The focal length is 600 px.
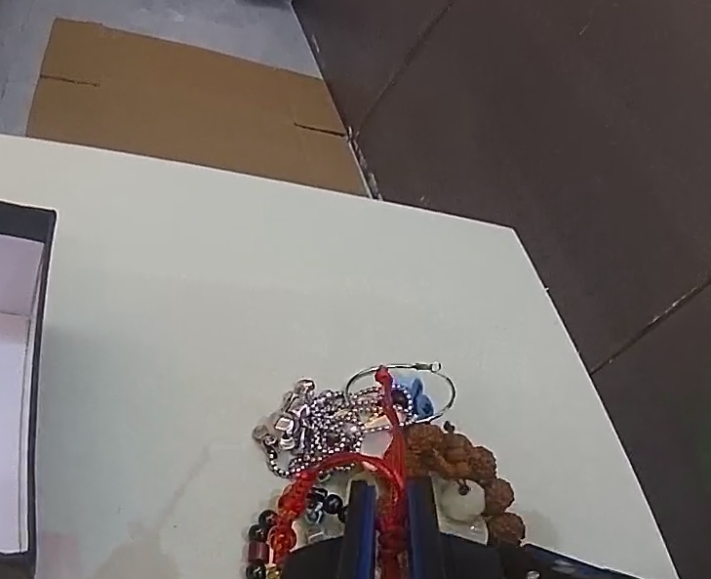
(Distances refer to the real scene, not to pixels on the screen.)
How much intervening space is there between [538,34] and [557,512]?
2.693 ft

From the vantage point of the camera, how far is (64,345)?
21.7 centimetres

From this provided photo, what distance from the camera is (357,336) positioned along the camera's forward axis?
30.3 centimetres

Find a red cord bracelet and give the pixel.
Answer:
(393, 519)

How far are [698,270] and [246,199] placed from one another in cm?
56.8

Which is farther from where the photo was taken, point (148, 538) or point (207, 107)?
point (207, 107)

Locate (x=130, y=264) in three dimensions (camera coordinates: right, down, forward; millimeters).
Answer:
(-102, -13, 259)

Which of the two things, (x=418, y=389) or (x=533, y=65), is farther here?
(x=533, y=65)

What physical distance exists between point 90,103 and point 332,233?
85.7 centimetres

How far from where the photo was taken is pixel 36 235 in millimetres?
180

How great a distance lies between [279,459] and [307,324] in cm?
7.7

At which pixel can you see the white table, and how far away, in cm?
(158, 277), 26.2 cm

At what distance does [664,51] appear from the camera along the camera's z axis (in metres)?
0.693

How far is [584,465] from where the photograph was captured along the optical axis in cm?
32.6

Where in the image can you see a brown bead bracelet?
(470, 463)

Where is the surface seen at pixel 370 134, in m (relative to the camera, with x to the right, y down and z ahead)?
(0.029, -0.332, 1.257)

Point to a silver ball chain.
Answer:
(314,418)

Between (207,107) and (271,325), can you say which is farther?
(207,107)

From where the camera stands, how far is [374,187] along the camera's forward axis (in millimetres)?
1221

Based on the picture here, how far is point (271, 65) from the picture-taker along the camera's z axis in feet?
4.526

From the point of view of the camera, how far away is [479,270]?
39.7 centimetres
